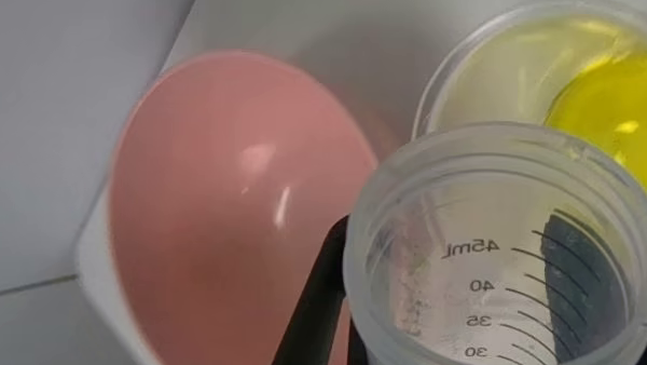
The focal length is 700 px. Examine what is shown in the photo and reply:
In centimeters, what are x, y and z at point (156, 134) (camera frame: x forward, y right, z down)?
(31.1, -7.0, -1.9)

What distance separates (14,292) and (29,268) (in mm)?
19

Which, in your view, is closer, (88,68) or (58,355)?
(88,68)

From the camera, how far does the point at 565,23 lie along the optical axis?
26.7 centimetres

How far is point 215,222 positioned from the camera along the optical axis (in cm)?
33.9

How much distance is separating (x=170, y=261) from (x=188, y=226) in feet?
0.060

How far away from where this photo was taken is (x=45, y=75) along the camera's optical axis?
344mm

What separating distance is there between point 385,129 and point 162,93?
9.1cm

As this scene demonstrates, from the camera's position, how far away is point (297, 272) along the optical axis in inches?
13.33

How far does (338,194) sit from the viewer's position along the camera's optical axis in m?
0.323

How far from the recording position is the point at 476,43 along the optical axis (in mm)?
288

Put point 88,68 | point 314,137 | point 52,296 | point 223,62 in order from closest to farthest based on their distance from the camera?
point 223,62
point 314,137
point 88,68
point 52,296

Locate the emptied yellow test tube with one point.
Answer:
(501, 309)

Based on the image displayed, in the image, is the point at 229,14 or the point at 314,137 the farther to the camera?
the point at 229,14

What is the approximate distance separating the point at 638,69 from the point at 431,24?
0.297 feet

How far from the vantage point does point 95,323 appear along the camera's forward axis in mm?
527

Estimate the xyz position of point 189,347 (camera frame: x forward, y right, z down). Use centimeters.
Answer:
(31.4, -5.9, 7.4)

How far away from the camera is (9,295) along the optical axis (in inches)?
16.86
